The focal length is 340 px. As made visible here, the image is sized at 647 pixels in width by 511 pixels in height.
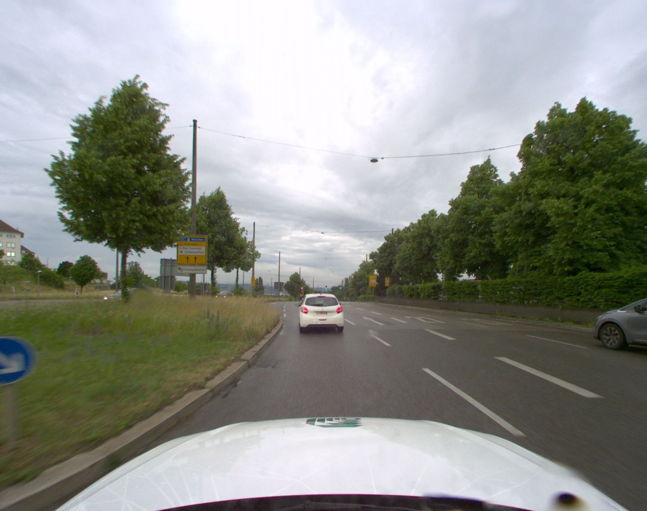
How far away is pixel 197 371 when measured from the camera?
5.71 metres

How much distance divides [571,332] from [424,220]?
2729 cm

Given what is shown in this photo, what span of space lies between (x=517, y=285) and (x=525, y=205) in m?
4.84

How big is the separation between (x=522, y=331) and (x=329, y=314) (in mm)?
8037

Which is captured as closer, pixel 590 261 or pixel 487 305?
pixel 590 261

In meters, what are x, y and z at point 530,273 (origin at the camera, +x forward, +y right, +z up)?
(21.41, 13.33, -1.20)

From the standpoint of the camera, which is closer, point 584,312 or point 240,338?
point 240,338

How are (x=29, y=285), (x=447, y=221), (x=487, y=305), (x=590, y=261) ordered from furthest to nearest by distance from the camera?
1. (x=29, y=285)
2. (x=447, y=221)
3. (x=487, y=305)
4. (x=590, y=261)

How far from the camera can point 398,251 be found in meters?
48.1

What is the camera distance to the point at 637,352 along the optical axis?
8.31m

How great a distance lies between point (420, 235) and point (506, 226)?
15.1 meters

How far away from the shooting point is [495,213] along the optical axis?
27.3 meters

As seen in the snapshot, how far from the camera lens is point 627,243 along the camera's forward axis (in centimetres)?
1812

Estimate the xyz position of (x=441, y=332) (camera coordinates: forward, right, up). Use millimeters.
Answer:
(12463, 4482, -2893)

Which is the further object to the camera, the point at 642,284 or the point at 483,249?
the point at 483,249

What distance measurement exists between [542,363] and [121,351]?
8785 millimetres

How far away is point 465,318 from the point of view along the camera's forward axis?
21364 millimetres

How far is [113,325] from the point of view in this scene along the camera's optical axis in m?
9.92

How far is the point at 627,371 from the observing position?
614 cm

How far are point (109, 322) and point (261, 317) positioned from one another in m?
5.25

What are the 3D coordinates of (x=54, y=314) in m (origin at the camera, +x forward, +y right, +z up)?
(10.00, -7.99, -1.77)

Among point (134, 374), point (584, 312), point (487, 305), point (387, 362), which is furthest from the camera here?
point (487, 305)

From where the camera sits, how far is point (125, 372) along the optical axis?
538cm
